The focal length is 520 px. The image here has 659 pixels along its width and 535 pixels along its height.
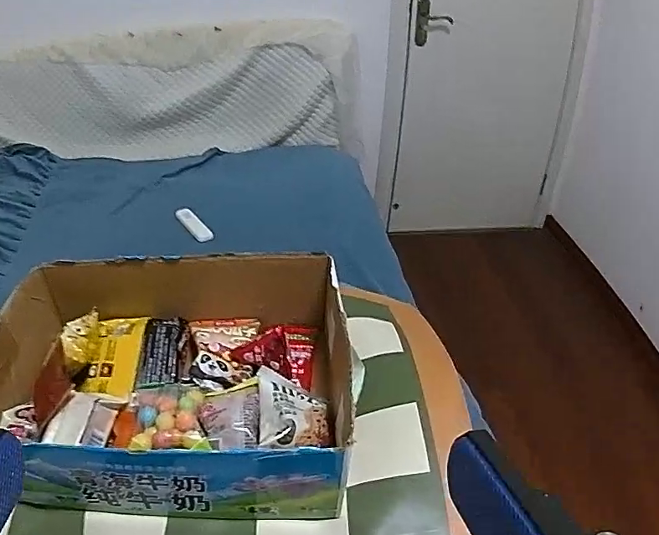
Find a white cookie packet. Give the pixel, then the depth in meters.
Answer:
[291, 419], 0.426 meters

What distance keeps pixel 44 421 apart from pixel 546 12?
2127 mm

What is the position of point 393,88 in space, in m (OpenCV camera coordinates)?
(0.260, -0.671, 1.872)

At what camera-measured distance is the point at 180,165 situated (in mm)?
1645

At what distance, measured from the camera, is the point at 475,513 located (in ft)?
0.327

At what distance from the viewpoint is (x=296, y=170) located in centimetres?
166.1

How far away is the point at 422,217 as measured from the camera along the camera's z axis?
89.27 inches

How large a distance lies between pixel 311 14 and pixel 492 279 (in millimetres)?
1226

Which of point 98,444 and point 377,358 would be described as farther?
point 377,358

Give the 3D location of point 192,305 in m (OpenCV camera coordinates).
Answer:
(-0.153, 0.042, 0.563)

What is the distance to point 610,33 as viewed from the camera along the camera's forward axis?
67.64 inches

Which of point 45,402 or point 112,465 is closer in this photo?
point 112,465

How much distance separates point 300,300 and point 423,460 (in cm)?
22.5

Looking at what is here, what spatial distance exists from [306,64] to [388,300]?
48.06 inches

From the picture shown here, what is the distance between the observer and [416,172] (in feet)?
6.974

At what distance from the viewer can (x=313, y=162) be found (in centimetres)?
169.9

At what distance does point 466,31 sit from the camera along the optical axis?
1776 mm

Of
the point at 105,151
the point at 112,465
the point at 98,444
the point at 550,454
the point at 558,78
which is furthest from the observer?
the point at 558,78
